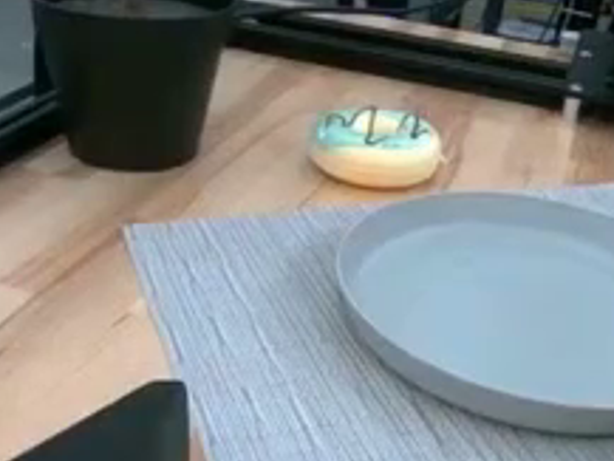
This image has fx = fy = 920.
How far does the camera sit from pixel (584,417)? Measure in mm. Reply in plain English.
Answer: The range from the camera to pixel (584,417) is 357 millimeters.
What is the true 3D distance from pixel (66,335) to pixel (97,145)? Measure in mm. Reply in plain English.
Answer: The vector from pixel (66,335) to pixel (97,145) has a length of 180 millimeters.
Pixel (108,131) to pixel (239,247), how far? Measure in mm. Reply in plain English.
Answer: The direct distance between pixel (108,131) and pixel (239,247) works out to 120 millimeters.
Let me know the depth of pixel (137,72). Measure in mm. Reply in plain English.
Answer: The z-distance from the camera to pixel (137,72) is 523 millimeters.
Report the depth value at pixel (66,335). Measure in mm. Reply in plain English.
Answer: From the viewpoint of this photo, pixel (66,335) is 402 millimeters away.
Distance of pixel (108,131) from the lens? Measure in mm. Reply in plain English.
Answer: The distance from the camera to pixel (108,131) is 545 millimeters.
